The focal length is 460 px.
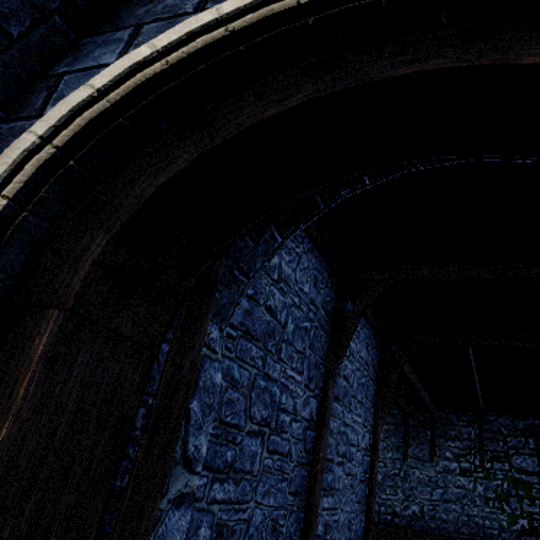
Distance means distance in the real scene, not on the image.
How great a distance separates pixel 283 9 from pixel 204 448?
7.48 feet

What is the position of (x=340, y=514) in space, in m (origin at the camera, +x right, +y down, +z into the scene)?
(1.20, 3.82, 7.39)

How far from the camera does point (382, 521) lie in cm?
1615

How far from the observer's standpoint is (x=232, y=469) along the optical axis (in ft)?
15.2

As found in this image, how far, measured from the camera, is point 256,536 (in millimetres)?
5042

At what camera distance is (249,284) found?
2.94 metres

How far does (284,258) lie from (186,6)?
4.24 metres

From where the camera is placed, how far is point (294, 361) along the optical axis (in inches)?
233

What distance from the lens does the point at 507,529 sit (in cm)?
1436

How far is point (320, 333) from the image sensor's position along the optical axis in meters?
6.73

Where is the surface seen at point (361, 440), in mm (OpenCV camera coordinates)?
(1751, 3093, 8450)

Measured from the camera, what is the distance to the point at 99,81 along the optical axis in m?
1.24

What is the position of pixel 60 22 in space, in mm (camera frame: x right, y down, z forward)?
(-674, -831, 1640)

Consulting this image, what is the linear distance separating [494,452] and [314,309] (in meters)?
12.8

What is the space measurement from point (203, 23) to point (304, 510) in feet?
20.4

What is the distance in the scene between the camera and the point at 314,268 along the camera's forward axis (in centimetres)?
657
